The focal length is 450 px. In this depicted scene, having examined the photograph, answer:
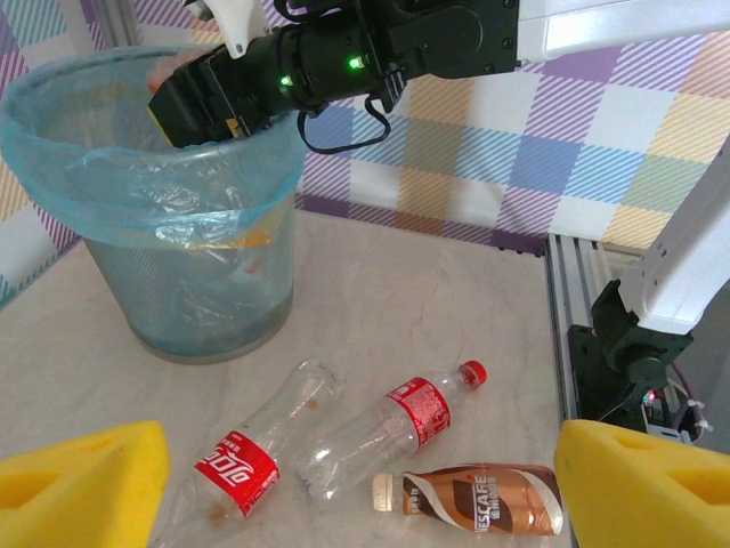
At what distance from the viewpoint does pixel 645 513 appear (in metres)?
0.066

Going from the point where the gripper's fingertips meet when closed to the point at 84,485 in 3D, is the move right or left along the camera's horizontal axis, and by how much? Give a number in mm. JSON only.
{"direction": "left", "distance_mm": 41}

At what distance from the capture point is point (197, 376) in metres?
0.520

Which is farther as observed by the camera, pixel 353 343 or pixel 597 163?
pixel 597 163

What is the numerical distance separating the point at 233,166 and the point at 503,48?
0.682 ft

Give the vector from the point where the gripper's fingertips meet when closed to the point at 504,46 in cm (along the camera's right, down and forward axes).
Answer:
(8.9, -17.6, 18.0)

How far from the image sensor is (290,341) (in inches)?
22.20

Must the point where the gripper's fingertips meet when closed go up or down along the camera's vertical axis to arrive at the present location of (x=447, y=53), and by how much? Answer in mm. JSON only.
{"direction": "up", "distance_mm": 177}

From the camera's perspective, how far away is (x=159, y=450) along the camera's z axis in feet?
0.295

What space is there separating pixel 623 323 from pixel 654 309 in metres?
0.032

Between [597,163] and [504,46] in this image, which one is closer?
[504,46]

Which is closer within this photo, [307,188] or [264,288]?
[264,288]

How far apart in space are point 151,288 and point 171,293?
2.0 cm

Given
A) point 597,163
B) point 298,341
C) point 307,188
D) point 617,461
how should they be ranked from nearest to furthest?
1. point 617,461
2. point 298,341
3. point 597,163
4. point 307,188

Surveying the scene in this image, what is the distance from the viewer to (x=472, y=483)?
39.1cm

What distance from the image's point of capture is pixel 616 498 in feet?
0.240

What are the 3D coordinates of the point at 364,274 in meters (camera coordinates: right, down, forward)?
(0.009, -0.001, 0.663)

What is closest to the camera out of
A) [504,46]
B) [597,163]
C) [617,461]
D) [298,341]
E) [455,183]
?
[617,461]

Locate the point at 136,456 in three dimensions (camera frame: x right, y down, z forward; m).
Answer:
(-0.040, 0.033, 0.080)

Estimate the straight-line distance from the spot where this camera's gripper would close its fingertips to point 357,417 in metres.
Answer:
0.379

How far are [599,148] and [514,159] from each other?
4.67 inches

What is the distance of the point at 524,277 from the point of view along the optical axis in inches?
26.66

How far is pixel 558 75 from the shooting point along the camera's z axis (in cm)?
60.5

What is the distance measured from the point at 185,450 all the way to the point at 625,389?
462 mm

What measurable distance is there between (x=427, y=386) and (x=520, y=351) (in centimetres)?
17.9

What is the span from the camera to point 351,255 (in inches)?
27.39

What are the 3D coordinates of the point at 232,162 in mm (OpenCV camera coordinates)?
(-97, -87, 345)
